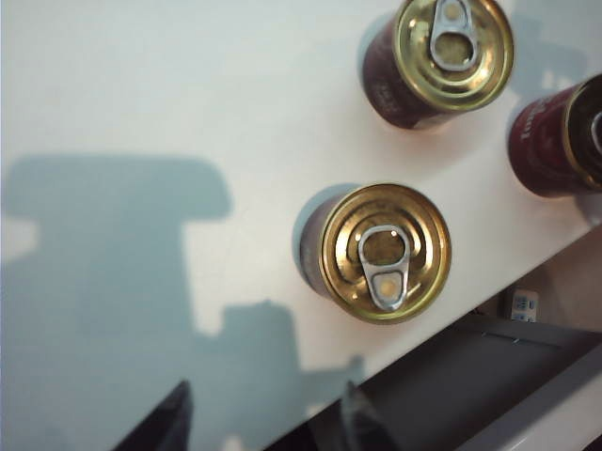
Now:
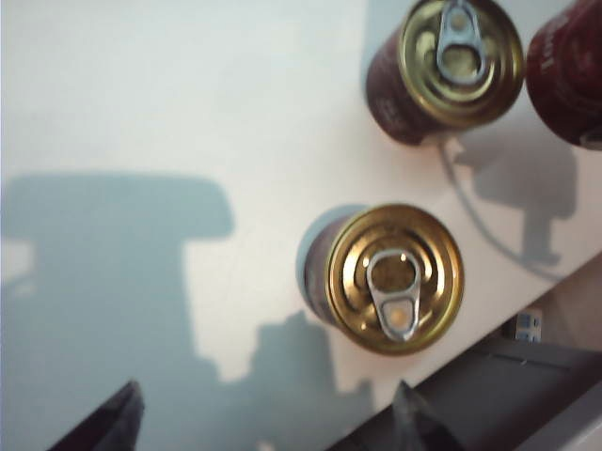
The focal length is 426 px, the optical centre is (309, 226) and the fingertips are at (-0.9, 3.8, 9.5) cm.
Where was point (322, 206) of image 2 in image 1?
[318, 185]
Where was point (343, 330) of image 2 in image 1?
[336, 299]
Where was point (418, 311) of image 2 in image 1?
[406, 283]
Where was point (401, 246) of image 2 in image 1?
[392, 222]
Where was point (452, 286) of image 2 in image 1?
[440, 260]
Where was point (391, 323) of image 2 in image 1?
[381, 294]
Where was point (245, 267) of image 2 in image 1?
[243, 242]
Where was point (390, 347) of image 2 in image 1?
[380, 316]
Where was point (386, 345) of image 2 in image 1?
[375, 314]
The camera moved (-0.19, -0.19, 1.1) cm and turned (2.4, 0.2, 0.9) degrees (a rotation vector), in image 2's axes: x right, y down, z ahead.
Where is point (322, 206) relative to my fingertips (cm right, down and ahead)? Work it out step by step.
Match in image 1: (318, 185)
Lens distortion: small
Without the rotation = (318, 185) rotated by (-2.4, -0.2, -0.9) degrees = (316, 203)
Disparity in x = 316 - 322 = -6 px, too small to triangulate
Depth ~ 18.4 cm
Right of the camera = (x - centre x) * depth / focal length = (322 - 309) * 18.4 / 426 = 0.6 cm
Down from the camera = (y - centre y) * depth / focal length = (206 - 226) * 18.4 / 426 = -0.9 cm
From the fingertips = (right, down, depth) - fingertips = (0.6, -0.9, 18.4) - (-0.9, 3.8, 9.5) = (1.5, -4.7, 8.9) cm
Is that point where the fingertips would close? no
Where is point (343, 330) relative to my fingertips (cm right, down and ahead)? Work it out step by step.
Match in image 1: (336, 299)
Lens distortion: small
Without the rotation = (336, 299) rotated by (-2.4, -0.2, -0.9) degrees = (336, 317)
Disparity in y = 317 - 330 = -13 px
Pixels from centre = 317 - 226 = 91 px
Depth = (focal length * move down - pixels from centre * move ahead) / disparity = (426 * (-0.19) - 91 * 1.1) / (-13) = (-80.94 - 100.1) / (-13) = -181.04 / (-13) = 13.9 cm
Right of the camera = (x - centre x) * depth / focal length = (343 - 309) * 13.9 / 426 = 1.1 cm
Down from the camera = (y - centre y) * depth / focal length = (330 - 226) * 13.9 / 426 = 3.4 cm
From the fingertips = (right, down, depth) - fingertips = (1.1, 3.4, 13.9) - (-0.9, 3.8, 9.5) = (2.0, -0.4, 4.4) cm
Is that point where the fingertips would close? no
